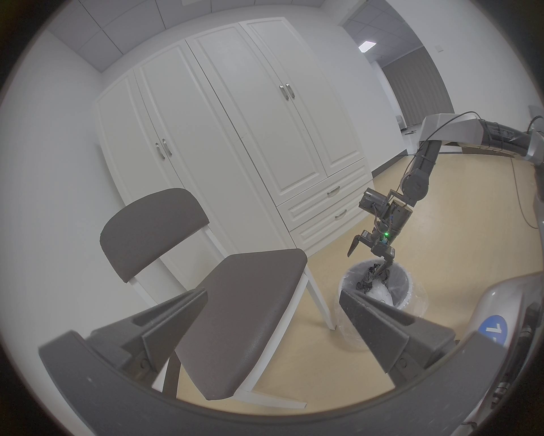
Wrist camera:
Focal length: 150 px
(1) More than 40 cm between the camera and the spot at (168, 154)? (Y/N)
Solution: Y
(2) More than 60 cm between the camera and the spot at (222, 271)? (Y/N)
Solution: N
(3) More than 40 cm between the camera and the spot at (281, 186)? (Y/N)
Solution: Y
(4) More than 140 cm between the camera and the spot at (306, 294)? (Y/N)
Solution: N
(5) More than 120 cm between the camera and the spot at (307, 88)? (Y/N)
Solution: N
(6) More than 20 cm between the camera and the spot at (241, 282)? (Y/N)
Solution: Y
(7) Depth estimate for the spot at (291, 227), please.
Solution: About 92.2 cm
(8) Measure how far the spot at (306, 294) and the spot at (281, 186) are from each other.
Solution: About 63.0 cm
